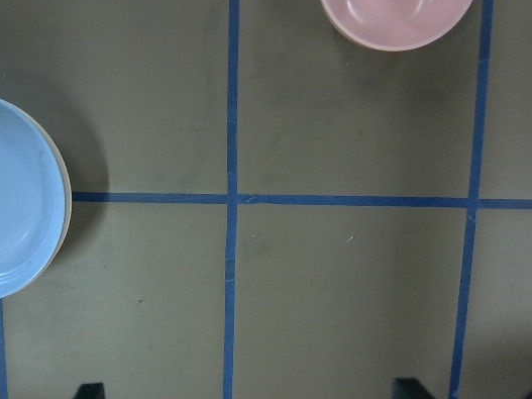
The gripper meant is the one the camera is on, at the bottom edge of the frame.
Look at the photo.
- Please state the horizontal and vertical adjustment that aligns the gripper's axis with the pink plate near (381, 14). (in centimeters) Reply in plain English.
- To center the pink plate near (381, 14) on the tool axis, the gripper moves 14.5 cm right and 21.8 cm up.
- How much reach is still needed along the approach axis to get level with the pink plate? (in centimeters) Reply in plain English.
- Moving straight along its axis, the tool tip reaches the level of the pink plate after 30.1 cm.
